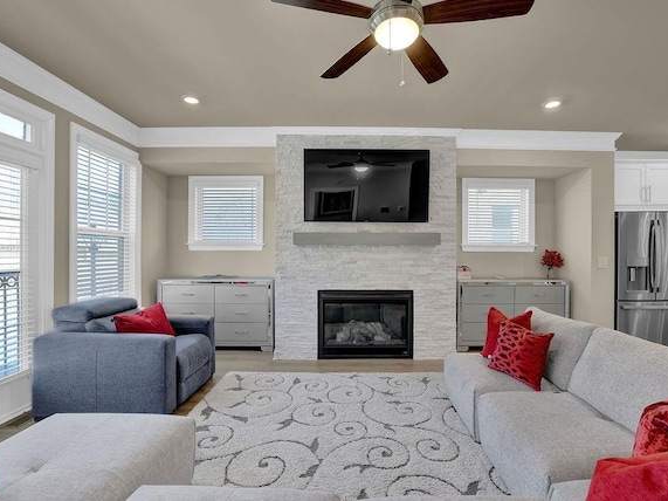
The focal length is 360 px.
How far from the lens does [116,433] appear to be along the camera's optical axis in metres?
1.51

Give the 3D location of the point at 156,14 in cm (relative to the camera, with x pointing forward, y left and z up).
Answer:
(217, 105, 140)

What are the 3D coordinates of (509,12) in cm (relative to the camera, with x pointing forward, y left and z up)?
(152, -76, 103)

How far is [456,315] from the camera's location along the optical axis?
4269 millimetres

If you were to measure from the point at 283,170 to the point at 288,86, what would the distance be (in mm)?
1146

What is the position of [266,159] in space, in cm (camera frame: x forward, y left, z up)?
(413, 77, 104)

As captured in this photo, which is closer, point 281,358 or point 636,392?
point 636,392

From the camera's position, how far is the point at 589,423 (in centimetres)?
158

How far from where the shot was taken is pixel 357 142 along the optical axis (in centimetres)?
400

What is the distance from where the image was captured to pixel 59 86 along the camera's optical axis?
9.91ft

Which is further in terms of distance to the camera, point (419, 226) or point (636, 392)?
point (419, 226)

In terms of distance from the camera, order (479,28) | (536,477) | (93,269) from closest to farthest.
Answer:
(536,477)
(479,28)
(93,269)

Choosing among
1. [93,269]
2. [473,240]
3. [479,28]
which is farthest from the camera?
[473,240]

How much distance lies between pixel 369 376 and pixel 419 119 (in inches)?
104

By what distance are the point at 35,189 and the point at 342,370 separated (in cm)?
304

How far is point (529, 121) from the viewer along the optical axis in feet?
12.1

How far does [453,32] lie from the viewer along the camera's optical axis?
2255mm

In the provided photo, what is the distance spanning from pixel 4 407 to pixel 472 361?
333cm

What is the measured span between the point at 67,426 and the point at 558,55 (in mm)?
3585

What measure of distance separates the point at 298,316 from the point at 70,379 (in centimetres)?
207

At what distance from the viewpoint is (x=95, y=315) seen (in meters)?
2.81

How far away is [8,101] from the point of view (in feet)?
8.62

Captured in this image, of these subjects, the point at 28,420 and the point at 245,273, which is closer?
the point at 28,420
